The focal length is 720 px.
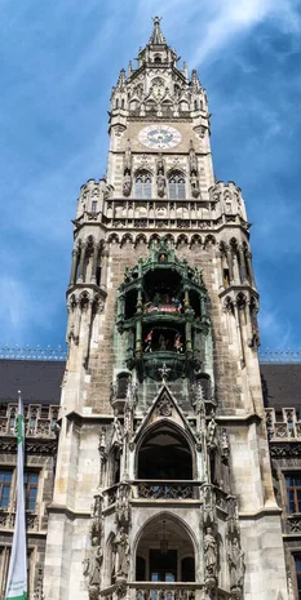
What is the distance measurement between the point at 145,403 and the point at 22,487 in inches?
219

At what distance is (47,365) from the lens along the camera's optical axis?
123 feet

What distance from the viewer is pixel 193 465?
2588 cm

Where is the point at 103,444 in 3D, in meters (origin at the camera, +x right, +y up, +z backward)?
(-1.72, -5.37, -26.69)

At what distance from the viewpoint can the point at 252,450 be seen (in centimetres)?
2684

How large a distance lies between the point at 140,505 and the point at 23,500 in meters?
4.45

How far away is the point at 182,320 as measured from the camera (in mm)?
29960

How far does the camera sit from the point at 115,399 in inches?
1103

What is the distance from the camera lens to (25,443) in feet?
93.5

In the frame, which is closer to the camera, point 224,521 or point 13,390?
point 224,521

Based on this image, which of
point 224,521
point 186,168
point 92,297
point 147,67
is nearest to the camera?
point 224,521

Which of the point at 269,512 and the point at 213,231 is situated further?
the point at 213,231

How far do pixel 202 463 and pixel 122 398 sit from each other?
14.6 feet

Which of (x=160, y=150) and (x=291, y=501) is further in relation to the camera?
(x=160, y=150)

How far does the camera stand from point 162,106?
4598 centimetres

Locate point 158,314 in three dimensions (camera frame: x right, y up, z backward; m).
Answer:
(0.32, -0.59, -30.10)

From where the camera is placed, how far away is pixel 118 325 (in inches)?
1217

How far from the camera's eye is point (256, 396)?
28332mm

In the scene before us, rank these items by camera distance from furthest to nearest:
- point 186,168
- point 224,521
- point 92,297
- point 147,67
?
point 147,67 > point 186,168 > point 92,297 > point 224,521

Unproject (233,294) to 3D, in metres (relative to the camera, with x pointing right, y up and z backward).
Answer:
(3.63, 0.23, -31.65)

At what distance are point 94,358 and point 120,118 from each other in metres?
19.4

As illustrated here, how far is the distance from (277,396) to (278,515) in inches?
361

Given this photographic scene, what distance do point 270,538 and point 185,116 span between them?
28.0 meters
